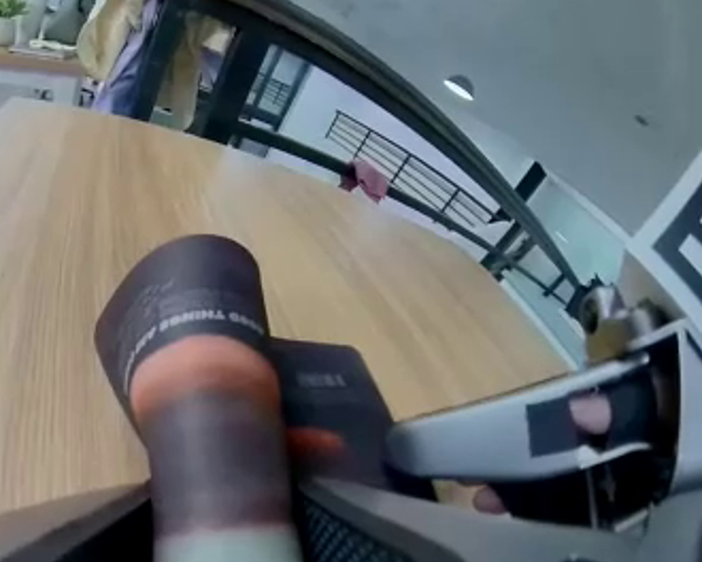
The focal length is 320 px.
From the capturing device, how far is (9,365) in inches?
2.70

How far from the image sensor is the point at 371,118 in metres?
6.666

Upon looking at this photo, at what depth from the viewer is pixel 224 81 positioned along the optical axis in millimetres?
503

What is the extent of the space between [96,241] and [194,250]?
9.6 centimetres

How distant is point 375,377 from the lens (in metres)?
0.219

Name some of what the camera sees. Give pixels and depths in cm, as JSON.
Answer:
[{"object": "tube", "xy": [203, 360], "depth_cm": 8.5}]

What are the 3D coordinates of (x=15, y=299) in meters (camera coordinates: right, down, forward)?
(-0.142, 0.004, 0.087)

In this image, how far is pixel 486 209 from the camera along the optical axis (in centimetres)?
579.1

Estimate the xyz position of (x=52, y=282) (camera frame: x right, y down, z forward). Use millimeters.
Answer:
(-139, -4, 107)

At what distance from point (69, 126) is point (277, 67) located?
24.761ft

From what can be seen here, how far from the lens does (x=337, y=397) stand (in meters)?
0.168

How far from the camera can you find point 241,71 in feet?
1.658

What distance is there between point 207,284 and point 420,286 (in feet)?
1.253

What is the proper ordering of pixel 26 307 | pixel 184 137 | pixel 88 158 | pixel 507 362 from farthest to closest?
pixel 507 362, pixel 184 137, pixel 88 158, pixel 26 307

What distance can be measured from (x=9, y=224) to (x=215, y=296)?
0.482 feet

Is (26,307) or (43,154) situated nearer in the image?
(26,307)

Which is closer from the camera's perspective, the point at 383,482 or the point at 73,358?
the point at 73,358

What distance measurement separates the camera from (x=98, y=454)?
0.073 metres
